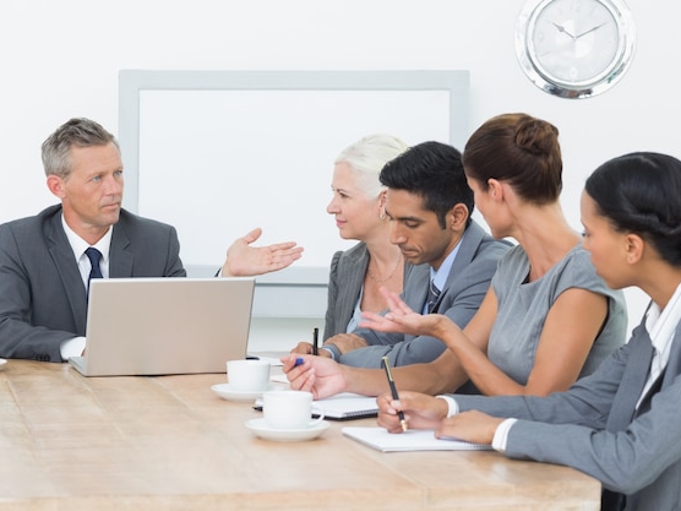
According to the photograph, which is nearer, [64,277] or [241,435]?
[241,435]

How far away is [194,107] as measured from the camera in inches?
184

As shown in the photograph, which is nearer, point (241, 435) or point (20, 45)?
point (241, 435)

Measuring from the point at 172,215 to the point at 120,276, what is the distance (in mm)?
975

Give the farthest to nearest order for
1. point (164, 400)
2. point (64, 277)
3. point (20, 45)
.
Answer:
point (20, 45)
point (64, 277)
point (164, 400)

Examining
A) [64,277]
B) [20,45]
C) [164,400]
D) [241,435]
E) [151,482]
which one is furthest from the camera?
[20,45]

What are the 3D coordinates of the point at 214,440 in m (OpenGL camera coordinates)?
(-0.23, -0.33, -1.97)

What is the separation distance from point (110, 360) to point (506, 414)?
1.16 meters

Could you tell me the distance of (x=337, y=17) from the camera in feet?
15.6

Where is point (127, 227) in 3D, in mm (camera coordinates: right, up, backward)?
(-742, 98, -3840)

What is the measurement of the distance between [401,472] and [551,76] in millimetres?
3361

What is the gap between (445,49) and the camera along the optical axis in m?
4.80

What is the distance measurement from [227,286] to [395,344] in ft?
2.07

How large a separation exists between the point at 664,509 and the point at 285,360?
0.90 meters

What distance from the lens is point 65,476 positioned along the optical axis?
1.66 m

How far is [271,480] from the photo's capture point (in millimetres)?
1646

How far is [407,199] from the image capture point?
3.06m

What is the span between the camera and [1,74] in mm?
4708

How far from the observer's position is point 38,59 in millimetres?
4716

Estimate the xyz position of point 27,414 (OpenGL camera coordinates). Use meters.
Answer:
(-0.64, -0.32, -2.24)

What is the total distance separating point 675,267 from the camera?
1944 mm

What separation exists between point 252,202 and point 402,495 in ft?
10.5

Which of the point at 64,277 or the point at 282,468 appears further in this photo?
the point at 64,277
